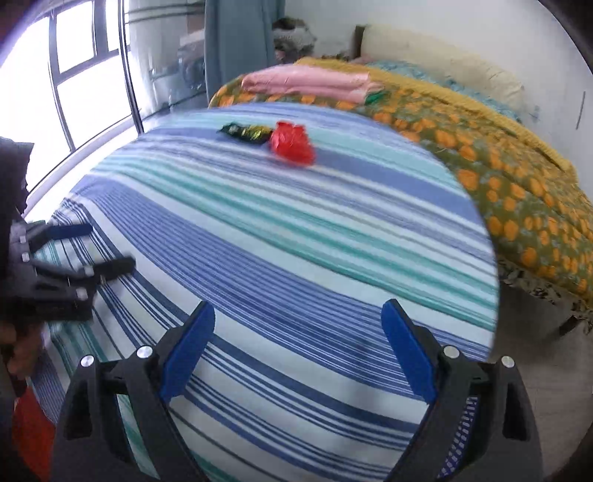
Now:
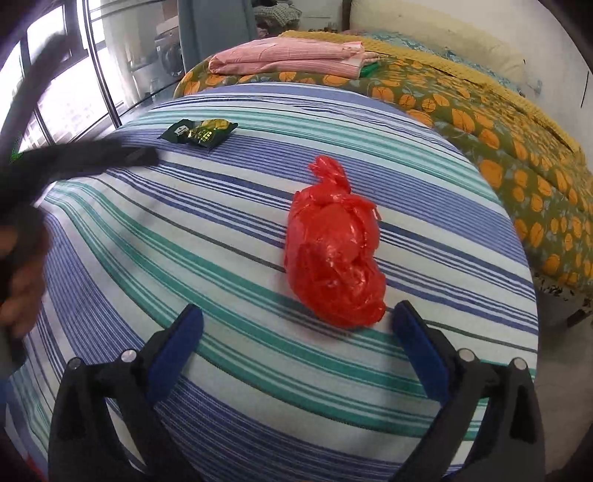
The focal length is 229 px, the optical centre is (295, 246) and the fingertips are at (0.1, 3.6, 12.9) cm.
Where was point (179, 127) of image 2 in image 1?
[231, 127]
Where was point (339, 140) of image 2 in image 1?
[344, 151]
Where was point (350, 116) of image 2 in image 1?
[355, 133]
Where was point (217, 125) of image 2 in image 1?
[262, 129]
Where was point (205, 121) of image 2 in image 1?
[251, 126]
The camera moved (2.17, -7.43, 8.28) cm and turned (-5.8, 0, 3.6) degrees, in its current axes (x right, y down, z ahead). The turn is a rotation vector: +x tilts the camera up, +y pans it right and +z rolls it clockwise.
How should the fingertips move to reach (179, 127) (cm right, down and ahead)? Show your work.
Same point in image 1: (231, 127)
Lens distortion: too large to triangulate
Depth by eye ≈ 21.8 cm
Right of the camera ≈ -13.8 cm
Down from the camera ≈ -14.1 cm
Offset = (right, down, depth) − fingertips = (-13.8, -14.1, 21.8) − (0.1, 3.6, 12.9) = (-13.9, -17.7, 8.9) cm
Between the fingers? no
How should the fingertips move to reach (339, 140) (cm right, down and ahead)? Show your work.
Same point in image 1: (344, 151)
Lens distortion: too large to triangulate
Depth by eye ≈ 20.8 cm
Right of the camera ≈ 4.4 cm
Down from the camera ≈ -10.5 cm
Offset = (right, down, depth) − fingertips = (4.4, -10.5, 20.8) − (0.1, 3.6, 12.9) = (4.3, -14.1, 7.9) cm
Between the fingers? no
